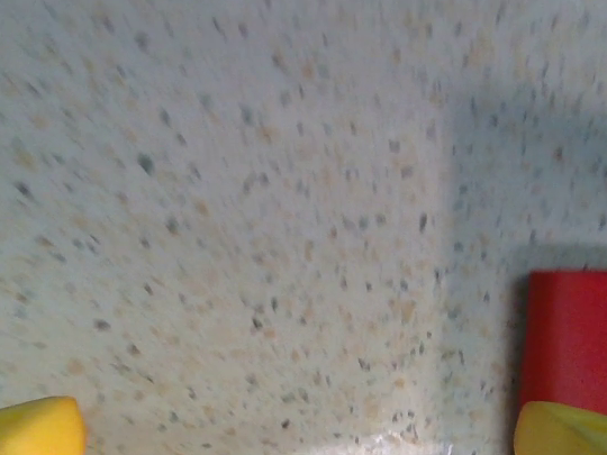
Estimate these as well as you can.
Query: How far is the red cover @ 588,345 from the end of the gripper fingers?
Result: roughly 3.2 in
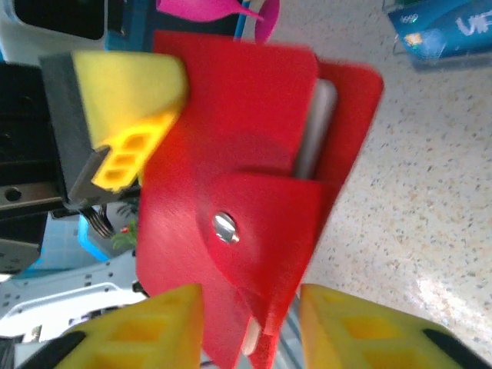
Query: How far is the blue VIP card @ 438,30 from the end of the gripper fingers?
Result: roughly 8.4 in
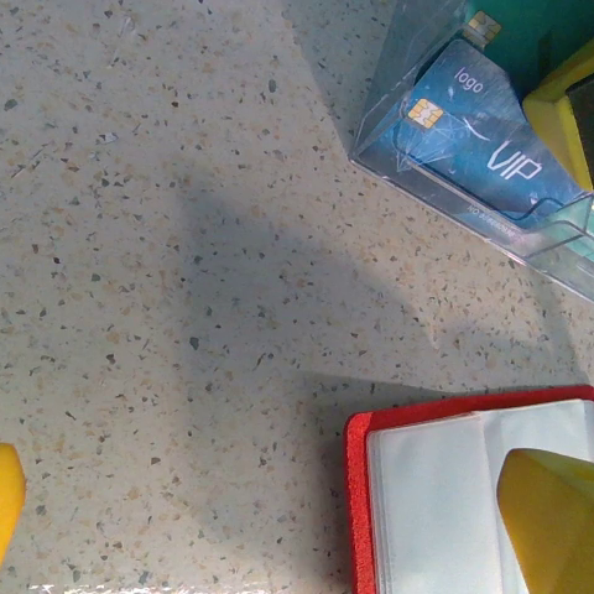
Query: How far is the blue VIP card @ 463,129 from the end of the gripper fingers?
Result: roughly 6.1 in
